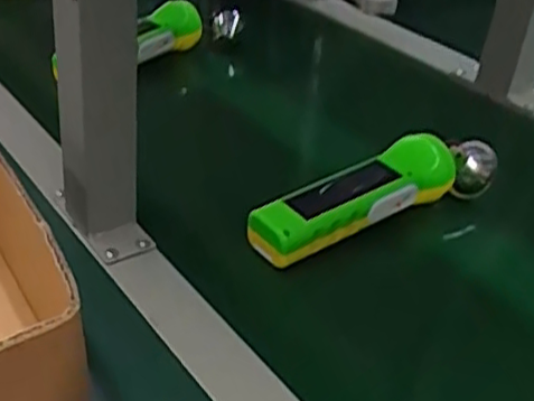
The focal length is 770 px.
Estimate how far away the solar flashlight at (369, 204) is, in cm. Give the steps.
Edges: (246, 238), (491, 146)
Actual size ≈ 19.3 cm
Size in pixels = sqrt((491 - 246)^2 + (238 - 146)^2) = 262 px
Distance from the camera = focal length * actual size / size in pixels = 770 * 19.3 / 262 = 56.7 cm
